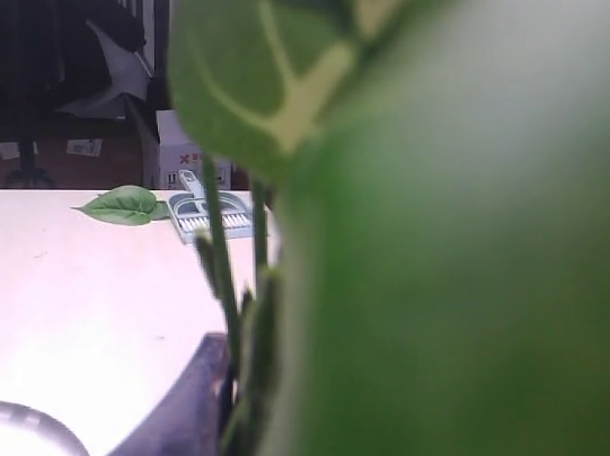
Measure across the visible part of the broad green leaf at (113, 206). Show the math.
Actual size ≈ 9.8 cm
Opposite edges: (82, 206), (157, 206)
Size in the image = 157 − 82 = 75 px
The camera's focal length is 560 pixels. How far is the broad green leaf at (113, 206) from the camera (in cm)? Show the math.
Depth = focal length × actual size / size in the image = 560 × 9.8 / 75 = 73.2 cm
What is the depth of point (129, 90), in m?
2.07
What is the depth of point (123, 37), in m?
2.04
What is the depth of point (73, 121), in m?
2.04
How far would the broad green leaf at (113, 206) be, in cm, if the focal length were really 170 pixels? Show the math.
Depth = focal length × actual size / size in the image = 170 × 9.8 / 75 = 22.2 cm
